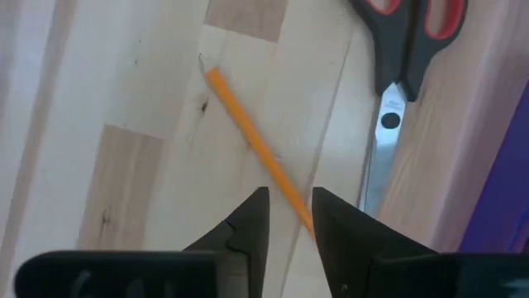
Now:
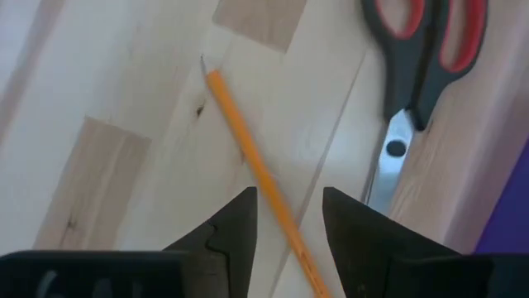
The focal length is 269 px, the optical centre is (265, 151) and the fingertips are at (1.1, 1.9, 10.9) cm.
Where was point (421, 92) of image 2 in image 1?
[410, 64]
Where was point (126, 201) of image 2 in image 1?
[150, 197]
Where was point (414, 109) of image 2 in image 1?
[404, 81]
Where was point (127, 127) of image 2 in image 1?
[142, 130]
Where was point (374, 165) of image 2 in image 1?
[370, 140]
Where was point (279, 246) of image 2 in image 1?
[291, 222]
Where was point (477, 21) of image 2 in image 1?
out of view
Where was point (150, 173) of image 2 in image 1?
[167, 170]
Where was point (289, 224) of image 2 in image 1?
[297, 202]
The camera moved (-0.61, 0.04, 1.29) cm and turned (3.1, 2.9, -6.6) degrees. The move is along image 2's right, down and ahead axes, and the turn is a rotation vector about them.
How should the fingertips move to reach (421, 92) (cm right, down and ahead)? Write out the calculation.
Match in image 1: (410, 64)
Lens distortion: small
Without the rotation = (410, 64) rotated by (-3.1, -2.9, 6.6) degrees = (399, 97)
Shift in x = 399 − 421 = -22 px
Pixels from centre = 399 − 265 = 134 px
Depth = (focal length × move right − pixels from centre × move ahead) / shift = (269 × (-0.61) − 134 × 1.29) / (-22) = (-164.09 − 172.86) / (-22) = -336.95 / (-22) = 15.3 cm
Right of the camera = (x − centre x) × depth / focal length = (421 − 265) × 15.3 / 269 = 8.9 cm
Down from the camera = (y − centre y) × depth / focal length = (92 − 151) × 15.3 / 269 = -3.4 cm
From the fingertips = (right, down, depth) − fingertips = (8.9, -3.4, 15.3) − (1.1, 1.9, 10.9) = (7.8, -5.3, 4.4) cm
Between the fingers? no
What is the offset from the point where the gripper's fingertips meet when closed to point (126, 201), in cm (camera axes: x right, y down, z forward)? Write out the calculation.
Match in image 1: (150, 197)
Lens distortion: small
Without the rotation = (150, 197) rotated by (-3.1, -2.9, 6.6) degrees = (127, 199)
Shift in y = 199 − 201 = -2 px, too small to triangulate
Estimated depth ≈ 14.8 cm
Right of the camera = (x − centre x) × depth / focal length = (126 − 265) × 14.8 / 269 = -7.6 cm
Down from the camera = (y − centre y) × depth / focal length = (201 − 151) × 14.8 / 269 = 2.8 cm
From the fingertips = (right, down, depth) − fingertips = (-7.6, 2.8, 14.8) − (1.1, 1.9, 10.9) = (-8.7, 0.9, 3.9) cm
Between the fingers? no
